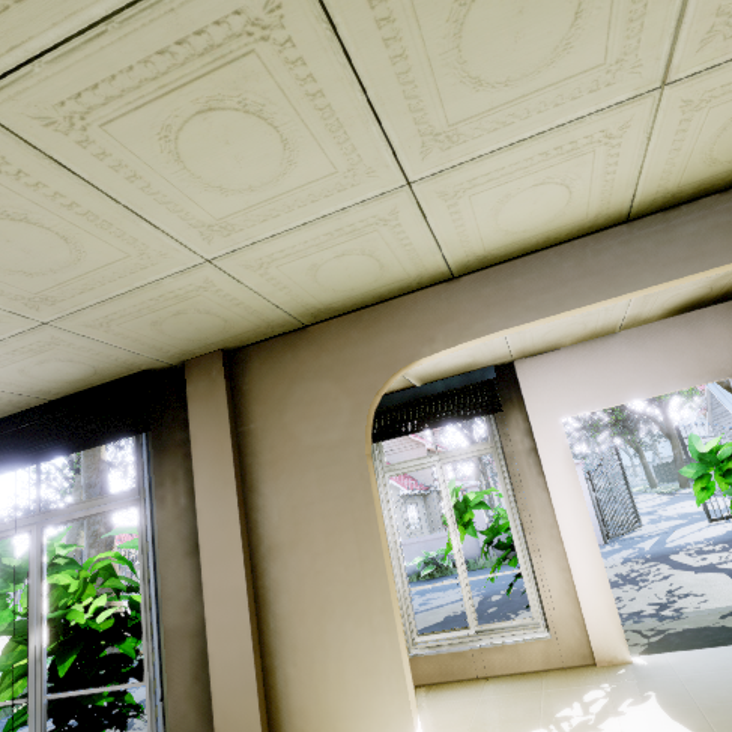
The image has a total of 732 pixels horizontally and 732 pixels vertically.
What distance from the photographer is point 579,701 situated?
10.6ft

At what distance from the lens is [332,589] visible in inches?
106

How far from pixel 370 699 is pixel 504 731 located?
129 centimetres

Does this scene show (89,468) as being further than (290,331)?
Yes

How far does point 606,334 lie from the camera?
4.37 m

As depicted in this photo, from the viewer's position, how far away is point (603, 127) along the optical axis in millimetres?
1889

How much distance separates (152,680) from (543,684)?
290cm

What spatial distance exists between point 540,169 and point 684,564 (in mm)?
9542

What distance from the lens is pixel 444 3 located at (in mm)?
1363

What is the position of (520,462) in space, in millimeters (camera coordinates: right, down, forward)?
(1487, 925, 4444)

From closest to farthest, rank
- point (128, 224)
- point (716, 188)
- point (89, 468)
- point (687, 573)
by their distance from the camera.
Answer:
point (128, 224), point (716, 188), point (687, 573), point (89, 468)

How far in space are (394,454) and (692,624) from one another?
30.1 m

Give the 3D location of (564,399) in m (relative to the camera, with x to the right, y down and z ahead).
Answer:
(1.89, 0.32, 4.40)

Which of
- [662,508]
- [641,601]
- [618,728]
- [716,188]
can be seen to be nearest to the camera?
[716,188]

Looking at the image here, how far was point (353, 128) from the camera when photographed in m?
1.73

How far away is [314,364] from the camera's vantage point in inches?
122

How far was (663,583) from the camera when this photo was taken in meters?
7.42

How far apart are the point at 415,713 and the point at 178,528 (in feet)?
5.97

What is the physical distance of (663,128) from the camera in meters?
1.95

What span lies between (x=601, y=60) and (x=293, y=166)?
1.12m

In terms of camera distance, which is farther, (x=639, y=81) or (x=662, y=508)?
(x=662, y=508)

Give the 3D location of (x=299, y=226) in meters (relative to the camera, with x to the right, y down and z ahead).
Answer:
(-0.28, -0.62, 2.20)

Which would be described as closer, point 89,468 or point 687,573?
point 687,573
